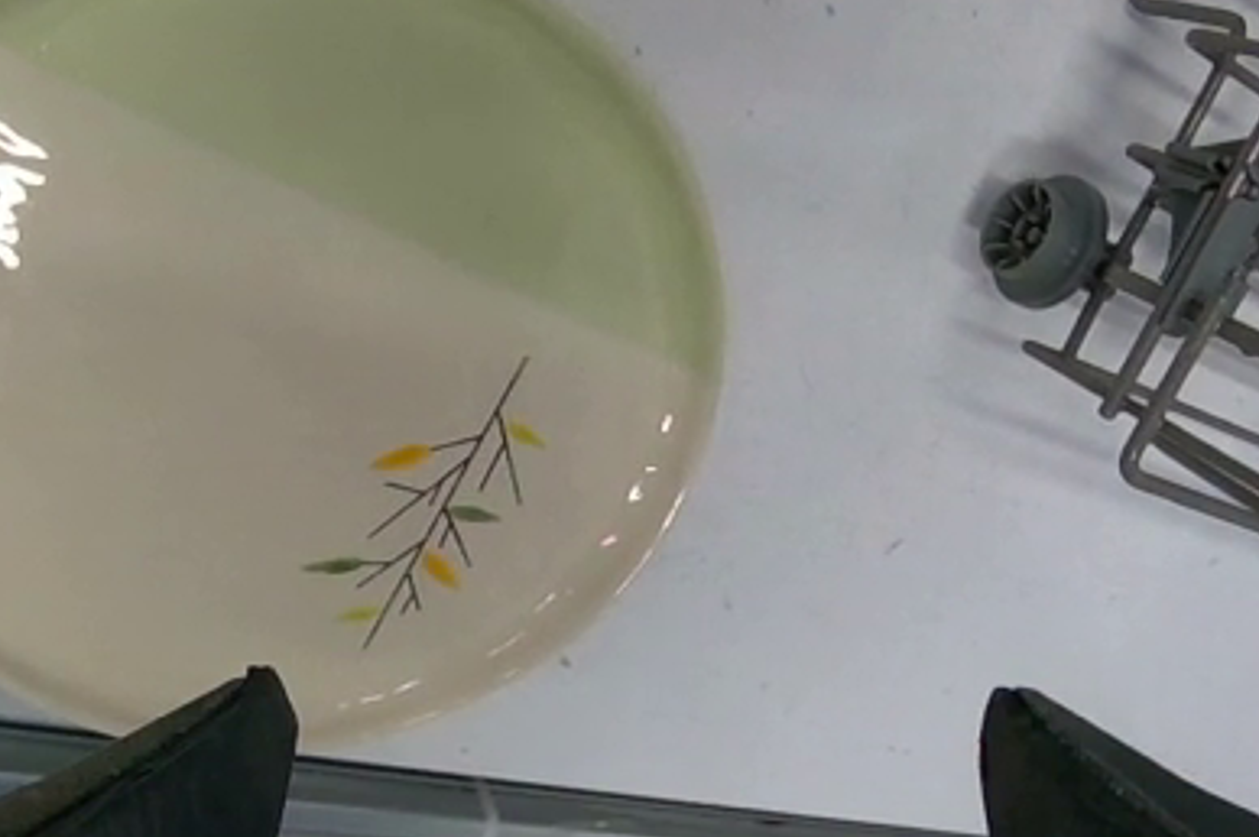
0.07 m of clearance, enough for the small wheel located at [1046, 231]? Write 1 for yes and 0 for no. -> 1
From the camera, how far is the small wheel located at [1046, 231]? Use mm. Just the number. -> 330
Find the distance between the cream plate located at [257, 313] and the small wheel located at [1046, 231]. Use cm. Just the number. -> 19.8
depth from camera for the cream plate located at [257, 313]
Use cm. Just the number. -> 29.2
